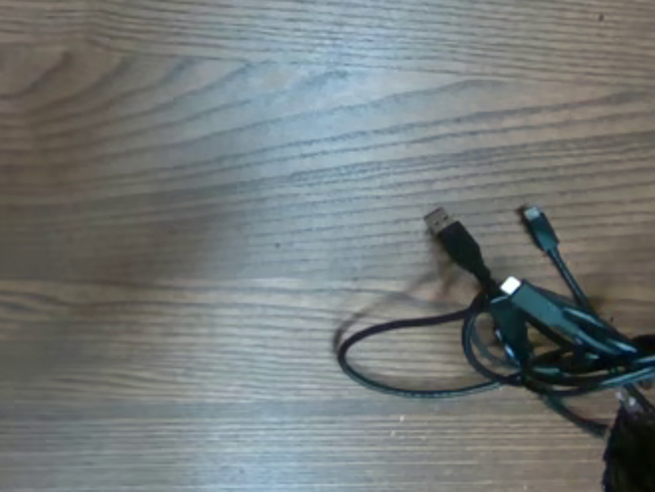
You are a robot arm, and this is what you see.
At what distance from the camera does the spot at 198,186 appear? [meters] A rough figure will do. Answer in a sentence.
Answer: The distance between the lens and the spot at 198,186 is 0.35 meters.
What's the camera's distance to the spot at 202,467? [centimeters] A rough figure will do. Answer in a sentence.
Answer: The spot at 202,467 sits 38 centimeters from the camera.
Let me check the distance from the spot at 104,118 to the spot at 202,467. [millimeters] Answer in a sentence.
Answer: A straight line from the spot at 104,118 to the spot at 202,467 would be 206 millimeters long.
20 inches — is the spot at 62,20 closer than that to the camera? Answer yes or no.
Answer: yes
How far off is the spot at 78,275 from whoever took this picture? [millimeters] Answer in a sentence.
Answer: The range from the camera to the spot at 78,275 is 348 millimeters.
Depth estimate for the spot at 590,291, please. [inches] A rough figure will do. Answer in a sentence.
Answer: The camera is separated from the spot at 590,291 by 16 inches.
